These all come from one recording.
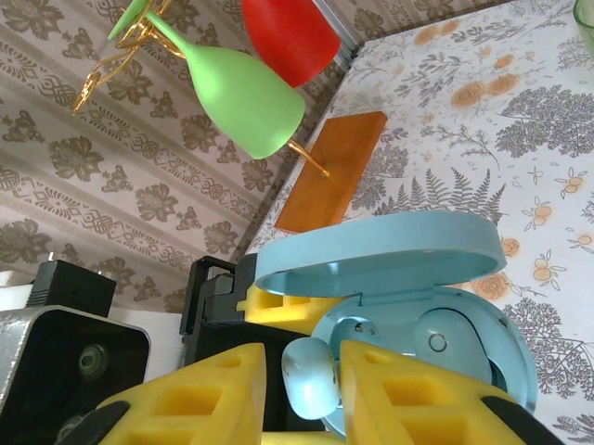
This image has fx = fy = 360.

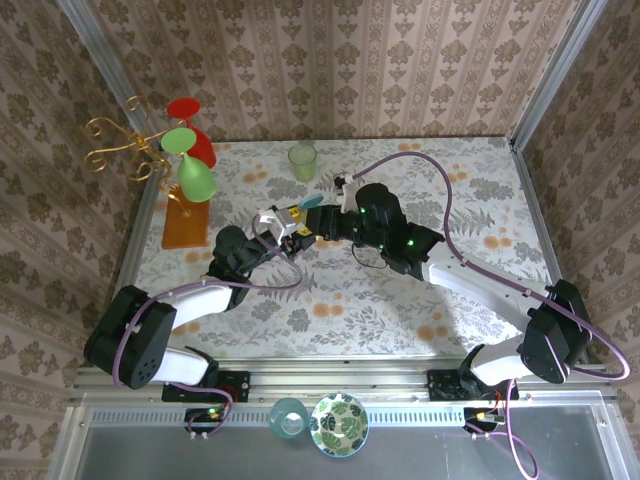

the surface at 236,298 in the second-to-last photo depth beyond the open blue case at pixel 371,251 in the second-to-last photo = 5.5 cm.
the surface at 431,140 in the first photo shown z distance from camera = 46.6 cm.
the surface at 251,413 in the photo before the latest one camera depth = 7.1 cm.
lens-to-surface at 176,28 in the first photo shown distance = 58.0 cm.
